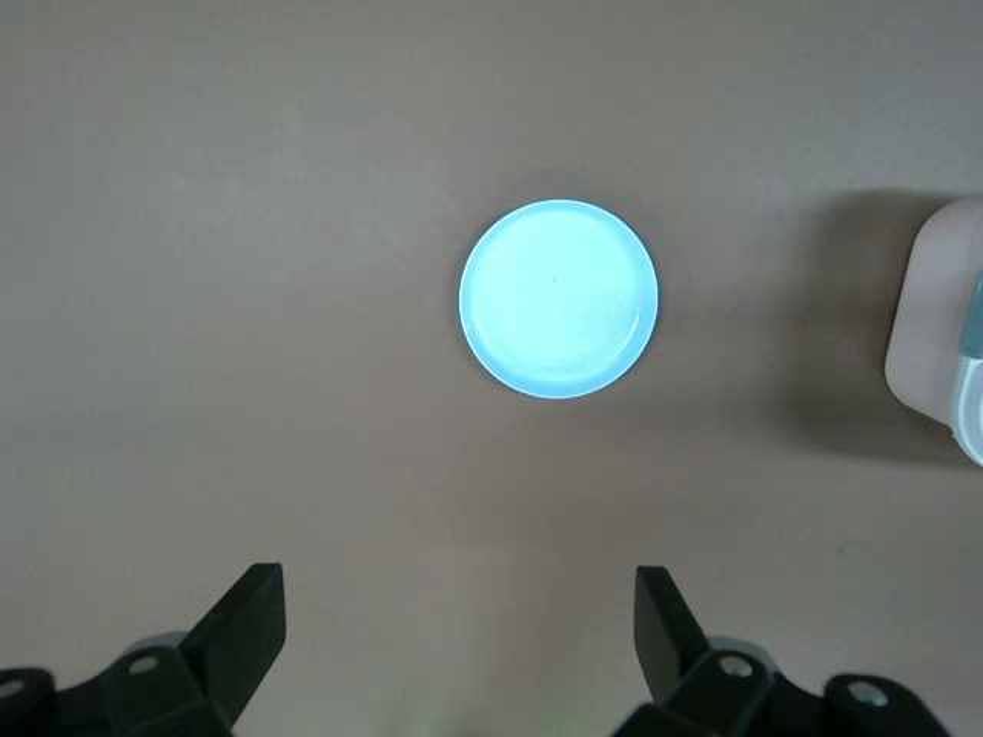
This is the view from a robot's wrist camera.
**Question:** Any idea how wide the light blue plate near <558, 283> is?
1: 117 millimetres
2: 187 millimetres
**Answer:** 2

